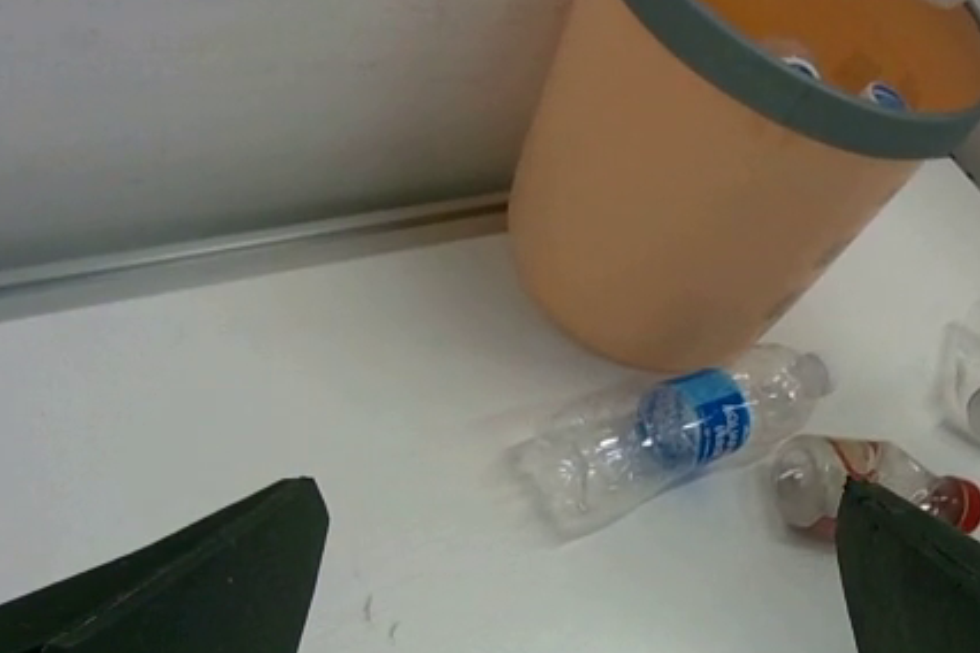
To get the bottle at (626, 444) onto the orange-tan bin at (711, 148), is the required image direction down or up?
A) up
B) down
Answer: A)
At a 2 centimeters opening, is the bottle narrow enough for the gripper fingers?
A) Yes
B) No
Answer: B)
